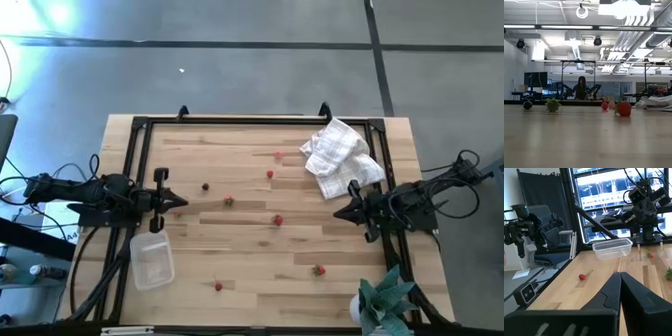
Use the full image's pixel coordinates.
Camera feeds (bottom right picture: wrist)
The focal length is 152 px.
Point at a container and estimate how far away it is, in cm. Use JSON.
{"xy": [613, 248], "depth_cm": 63.3}
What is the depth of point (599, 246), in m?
0.72
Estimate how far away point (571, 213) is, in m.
0.75
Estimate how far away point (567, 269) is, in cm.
60.9
